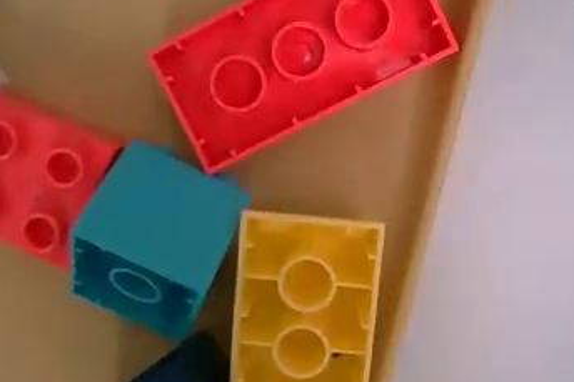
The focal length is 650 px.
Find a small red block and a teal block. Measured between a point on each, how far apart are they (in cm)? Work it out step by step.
Small red block: pixel (35, 177), depth ≈ 15.0 cm
Teal block: pixel (159, 241), depth ≈ 14.3 cm
Offset across the image ≈ 3.3 cm
Depth offset = 15.0 − 14.3 = 0.7 cm
Total distance = √(offset across the image² + depth offset²) = √(3.3² + 0.7²) = 3.4 cm
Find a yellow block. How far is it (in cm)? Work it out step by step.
Pixel: (302, 317)
Edge pixels: (235, 311), (374, 324)
Span in pixels = √((374 − 235)² + (324 − 311)²) = 140 px
True span ≈ 3.2 cm
Distance = focal length × true span / span in pixels = 650 × 3.2 / 140 = 14.9 cm
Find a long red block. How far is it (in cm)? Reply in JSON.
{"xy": [304, 45], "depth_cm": 15.2}
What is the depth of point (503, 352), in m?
0.18
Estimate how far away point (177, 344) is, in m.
0.18
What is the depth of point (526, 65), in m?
0.16
